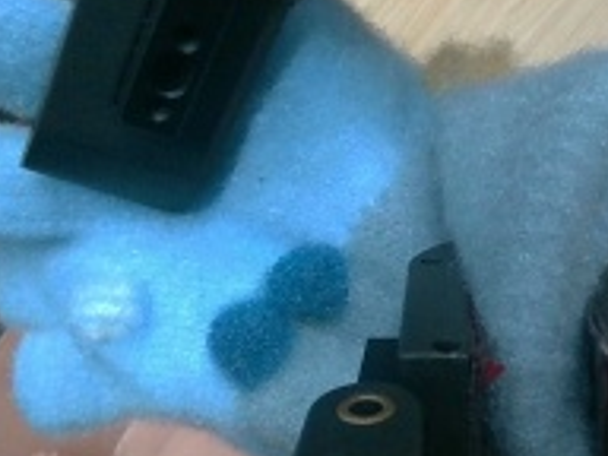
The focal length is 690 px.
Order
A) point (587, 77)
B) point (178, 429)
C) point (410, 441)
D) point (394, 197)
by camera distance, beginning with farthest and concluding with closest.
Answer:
1. point (178, 429)
2. point (394, 197)
3. point (587, 77)
4. point (410, 441)

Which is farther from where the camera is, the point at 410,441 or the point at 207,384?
the point at 207,384

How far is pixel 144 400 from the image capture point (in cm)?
13.0

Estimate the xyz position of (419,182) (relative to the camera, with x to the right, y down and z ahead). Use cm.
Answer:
(1.9, -0.8, 11.5)

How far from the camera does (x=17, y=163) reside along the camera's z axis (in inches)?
4.67

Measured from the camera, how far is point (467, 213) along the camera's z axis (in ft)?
0.328

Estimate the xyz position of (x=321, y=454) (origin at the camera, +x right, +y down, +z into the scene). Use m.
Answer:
(0.002, 0.021, 0.064)

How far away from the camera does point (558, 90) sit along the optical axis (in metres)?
0.095

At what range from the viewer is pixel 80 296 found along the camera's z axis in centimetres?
12.5

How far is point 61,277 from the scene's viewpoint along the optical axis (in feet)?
0.414

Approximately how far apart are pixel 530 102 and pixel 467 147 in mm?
13

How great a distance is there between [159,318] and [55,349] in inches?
0.87

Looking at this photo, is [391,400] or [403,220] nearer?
[391,400]

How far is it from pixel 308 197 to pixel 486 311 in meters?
0.036

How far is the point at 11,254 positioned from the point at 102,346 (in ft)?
0.072

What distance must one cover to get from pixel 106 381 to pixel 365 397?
0.073 metres

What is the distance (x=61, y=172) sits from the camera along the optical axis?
108mm

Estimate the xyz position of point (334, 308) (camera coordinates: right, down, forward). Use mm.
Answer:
(5, 13, 111)

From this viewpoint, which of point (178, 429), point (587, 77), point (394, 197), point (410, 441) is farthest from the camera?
point (178, 429)

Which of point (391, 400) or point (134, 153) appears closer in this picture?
point (391, 400)

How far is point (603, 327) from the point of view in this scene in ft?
0.252

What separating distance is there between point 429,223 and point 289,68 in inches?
1.51

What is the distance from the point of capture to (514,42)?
326 millimetres
